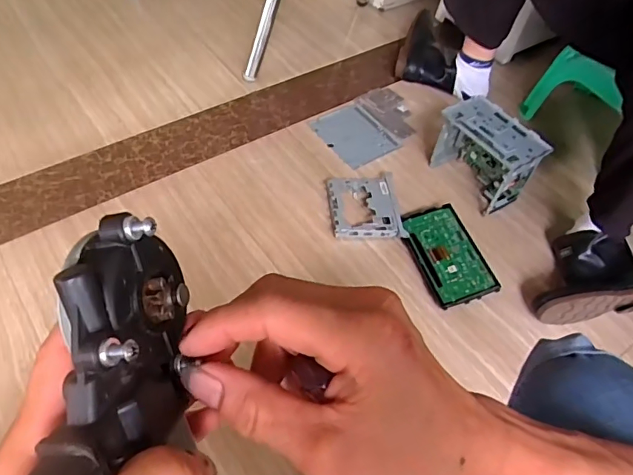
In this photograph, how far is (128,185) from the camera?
0.983 m

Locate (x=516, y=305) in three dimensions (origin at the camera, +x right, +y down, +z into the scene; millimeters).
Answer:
(370, 125, 924)

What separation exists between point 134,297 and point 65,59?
3.951 ft

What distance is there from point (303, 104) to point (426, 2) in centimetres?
52.3

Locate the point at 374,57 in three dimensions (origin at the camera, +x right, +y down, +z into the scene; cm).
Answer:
(15.0, -47.6, 128.9)

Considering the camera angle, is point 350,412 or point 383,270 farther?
point 383,270

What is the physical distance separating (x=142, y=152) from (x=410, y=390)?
38.35 inches

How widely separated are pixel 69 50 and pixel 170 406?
1.257m

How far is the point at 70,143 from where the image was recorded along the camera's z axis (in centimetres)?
102.8

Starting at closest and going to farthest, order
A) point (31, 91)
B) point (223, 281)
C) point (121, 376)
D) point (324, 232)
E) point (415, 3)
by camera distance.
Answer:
point (121, 376) < point (223, 281) < point (324, 232) < point (31, 91) < point (415, 3)

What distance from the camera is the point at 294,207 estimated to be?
1005mm

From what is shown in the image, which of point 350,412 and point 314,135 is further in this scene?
point 314,135

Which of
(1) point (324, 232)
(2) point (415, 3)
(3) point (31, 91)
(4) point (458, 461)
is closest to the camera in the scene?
(4) point (458, 461)

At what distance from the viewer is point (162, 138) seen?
1070mm

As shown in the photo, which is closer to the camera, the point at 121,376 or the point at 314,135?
the point at 121,376

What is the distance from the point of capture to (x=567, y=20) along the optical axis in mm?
1010

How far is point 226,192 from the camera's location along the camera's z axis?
39.51 inches

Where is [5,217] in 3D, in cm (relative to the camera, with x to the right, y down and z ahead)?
(-59.9, -3.8, 89.7)

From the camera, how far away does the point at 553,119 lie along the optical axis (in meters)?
1.280

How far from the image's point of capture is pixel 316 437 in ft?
0.615

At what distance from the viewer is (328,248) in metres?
0.944

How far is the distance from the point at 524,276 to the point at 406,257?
0.783 ft

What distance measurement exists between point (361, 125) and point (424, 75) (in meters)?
0.219
